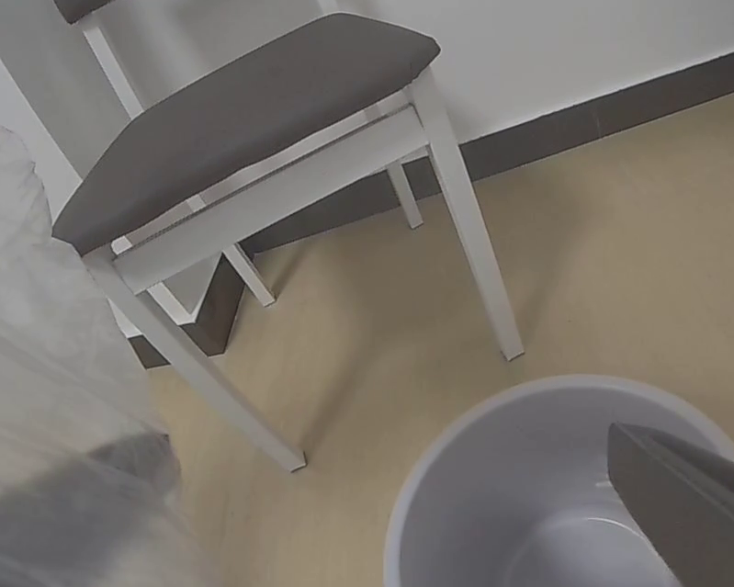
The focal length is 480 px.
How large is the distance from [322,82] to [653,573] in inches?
21.37

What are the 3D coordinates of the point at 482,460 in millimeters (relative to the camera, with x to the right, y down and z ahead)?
(87, 130, 356)

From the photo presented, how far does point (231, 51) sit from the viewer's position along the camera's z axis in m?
0.76

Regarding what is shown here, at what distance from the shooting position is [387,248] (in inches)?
35.58

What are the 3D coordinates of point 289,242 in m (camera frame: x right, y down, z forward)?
(-0.174, -0.113, 1.054)

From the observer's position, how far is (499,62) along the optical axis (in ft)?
2.53

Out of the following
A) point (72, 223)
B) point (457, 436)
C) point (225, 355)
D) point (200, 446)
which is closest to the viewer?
point (457, 436)

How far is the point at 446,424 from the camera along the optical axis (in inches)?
23.92

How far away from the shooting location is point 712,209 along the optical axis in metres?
0.63

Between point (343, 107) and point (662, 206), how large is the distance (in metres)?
0.60

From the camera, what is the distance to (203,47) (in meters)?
0.75

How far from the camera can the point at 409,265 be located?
84.8 cm

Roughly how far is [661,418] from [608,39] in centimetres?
74.6

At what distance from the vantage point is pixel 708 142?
72.4 cm

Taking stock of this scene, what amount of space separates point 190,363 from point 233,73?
351 mm

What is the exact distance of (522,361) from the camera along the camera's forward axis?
62.3 centimetres

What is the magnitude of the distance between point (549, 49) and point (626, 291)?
462 mm

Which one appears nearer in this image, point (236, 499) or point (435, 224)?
point (236, 499)

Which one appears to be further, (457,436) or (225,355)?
(225,355)

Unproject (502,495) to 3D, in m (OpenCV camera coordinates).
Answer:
(0.114, 0.177, 0.394)

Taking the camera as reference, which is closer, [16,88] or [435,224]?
[16,88]

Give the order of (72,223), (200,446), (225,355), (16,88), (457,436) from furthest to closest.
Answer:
(225,355), (200,446), (16,88), (72,223), (457,436)

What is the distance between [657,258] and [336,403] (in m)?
0.52
